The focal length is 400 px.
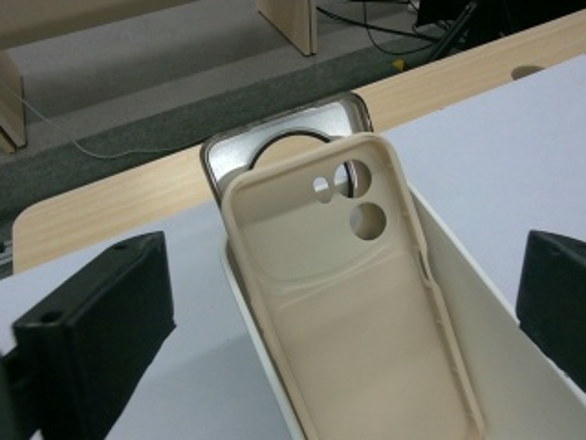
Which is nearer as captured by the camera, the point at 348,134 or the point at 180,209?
the point at 348,134

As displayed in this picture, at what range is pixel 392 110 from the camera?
415 mm

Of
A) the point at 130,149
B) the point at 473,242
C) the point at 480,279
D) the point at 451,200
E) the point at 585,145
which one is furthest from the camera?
the point at 130,149

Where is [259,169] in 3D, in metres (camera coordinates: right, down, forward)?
(-0.014, -0.021, 0.167)

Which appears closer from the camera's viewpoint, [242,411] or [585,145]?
[242,411]

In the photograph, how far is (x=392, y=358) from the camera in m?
0.18

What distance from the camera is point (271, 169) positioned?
167 mm

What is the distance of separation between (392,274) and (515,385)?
0.220 ft

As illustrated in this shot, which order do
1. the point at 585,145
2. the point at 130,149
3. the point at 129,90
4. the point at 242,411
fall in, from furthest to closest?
the point at 129,90 > the point at 130,149 > the point at 585,145 > the point at 242,411

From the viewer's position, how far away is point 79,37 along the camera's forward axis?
2.04 m

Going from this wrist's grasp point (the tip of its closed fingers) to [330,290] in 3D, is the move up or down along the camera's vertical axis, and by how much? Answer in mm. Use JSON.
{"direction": "down", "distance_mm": 24}

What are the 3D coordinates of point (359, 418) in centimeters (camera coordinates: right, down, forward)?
(3.1, 9.2, 18.2)

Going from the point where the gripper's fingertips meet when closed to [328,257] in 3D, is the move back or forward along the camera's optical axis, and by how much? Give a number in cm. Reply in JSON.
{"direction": "forward", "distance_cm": 6.6}

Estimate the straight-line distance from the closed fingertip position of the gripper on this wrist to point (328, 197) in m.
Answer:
0.07

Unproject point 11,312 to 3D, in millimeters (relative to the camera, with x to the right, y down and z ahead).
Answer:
(-193, 64, 282)

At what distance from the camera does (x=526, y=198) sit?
0.988ft

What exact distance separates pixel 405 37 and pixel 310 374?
1.87 metres

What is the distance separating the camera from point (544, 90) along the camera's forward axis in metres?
0.38

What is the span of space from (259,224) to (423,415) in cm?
12.1

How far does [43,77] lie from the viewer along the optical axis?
182.5 cm

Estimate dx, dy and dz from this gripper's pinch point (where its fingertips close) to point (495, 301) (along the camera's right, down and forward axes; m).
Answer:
(0.064, 0.024, 0.038)

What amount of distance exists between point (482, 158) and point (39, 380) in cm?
34.5

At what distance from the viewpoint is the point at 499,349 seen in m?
0.16

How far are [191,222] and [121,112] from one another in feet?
4.80

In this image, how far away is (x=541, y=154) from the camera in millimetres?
330

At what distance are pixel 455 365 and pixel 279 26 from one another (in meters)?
1.93

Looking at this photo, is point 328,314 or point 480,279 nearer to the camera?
point 480,279
